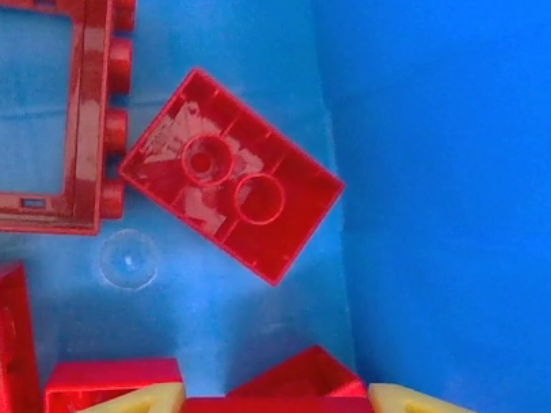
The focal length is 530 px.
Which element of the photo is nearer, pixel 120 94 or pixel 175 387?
pixel 175 387

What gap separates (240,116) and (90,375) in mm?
72

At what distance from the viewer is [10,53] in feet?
0.441

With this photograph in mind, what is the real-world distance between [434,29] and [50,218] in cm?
9.8

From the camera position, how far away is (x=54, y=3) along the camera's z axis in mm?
133

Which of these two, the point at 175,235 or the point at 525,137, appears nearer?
the point at 525,137

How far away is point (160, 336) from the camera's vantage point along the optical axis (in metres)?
0.146

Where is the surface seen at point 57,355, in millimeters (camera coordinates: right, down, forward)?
(-58, 40, 140)

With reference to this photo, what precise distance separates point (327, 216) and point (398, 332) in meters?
0.039

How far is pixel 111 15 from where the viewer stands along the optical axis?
0.116 metres

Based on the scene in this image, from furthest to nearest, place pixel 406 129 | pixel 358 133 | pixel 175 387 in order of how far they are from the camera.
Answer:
pixel 358 133, pixel 406 129, pixel 175 387

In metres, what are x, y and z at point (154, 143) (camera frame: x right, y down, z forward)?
(-0.029, -0.015, 0.128)

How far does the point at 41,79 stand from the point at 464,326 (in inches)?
4.64

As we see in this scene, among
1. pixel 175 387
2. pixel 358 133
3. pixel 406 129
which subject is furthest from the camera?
pixel 358 133

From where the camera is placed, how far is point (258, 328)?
0.153 meters

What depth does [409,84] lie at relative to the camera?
0.116m

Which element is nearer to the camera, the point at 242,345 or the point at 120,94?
the point at 120,94

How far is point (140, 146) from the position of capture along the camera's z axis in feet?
0.397

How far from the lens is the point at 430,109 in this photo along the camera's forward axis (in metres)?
0.110

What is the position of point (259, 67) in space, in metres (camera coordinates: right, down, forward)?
(-0.004, -0.039, 0.152)

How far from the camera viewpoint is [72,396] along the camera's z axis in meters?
0.120

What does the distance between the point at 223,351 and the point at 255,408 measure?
0.070 m

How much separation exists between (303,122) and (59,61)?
0.068 meters
